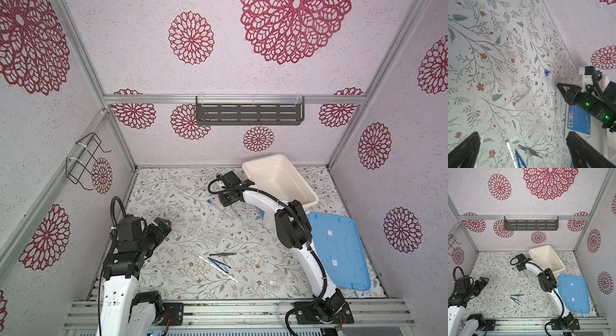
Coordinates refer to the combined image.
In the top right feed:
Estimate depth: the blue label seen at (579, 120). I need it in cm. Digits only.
46.1
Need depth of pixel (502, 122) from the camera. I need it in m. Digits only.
0.261
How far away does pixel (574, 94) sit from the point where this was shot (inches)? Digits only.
13.6
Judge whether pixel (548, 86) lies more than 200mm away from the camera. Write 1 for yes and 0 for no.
1
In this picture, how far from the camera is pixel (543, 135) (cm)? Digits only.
38.5
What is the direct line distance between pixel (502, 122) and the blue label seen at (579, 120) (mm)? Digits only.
368
